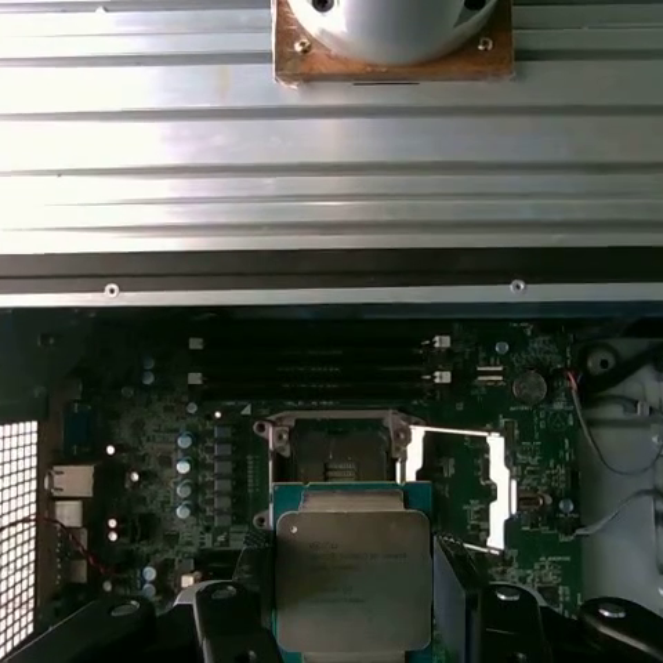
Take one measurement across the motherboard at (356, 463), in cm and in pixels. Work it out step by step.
Actual span ≈ 30.6 cm
Opposite edges: (57, 458), (576, 467)
Span in the image = √((576 − 57)² + (467 − 458)²) = 519 px
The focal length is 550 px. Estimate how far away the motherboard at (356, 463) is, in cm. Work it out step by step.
Distance from the camera = focal length × actual span / span in the image = 550 × 30.6 / 519 = 32.4 cm
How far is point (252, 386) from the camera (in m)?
0.328
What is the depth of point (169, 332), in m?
0.333
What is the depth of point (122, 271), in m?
0.185
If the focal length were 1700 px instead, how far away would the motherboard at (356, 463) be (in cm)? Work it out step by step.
Distance from the camera = focal length × actual span / span in the image = 1700 × 30.6 / 519 = 100.2 cm
